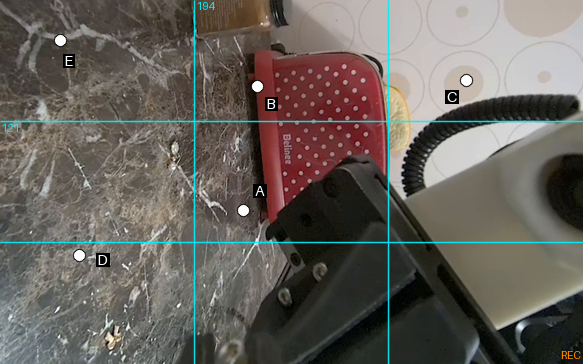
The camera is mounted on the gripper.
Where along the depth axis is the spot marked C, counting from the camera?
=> About 0.709 m
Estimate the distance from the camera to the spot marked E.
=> About 0.230 m
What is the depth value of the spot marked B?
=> About 0.561 m
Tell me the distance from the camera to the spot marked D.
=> About 0.255 m
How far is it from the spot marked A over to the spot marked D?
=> About 0.313 m
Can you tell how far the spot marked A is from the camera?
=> About 0.559 m
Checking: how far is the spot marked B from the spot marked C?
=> About 0.378 m
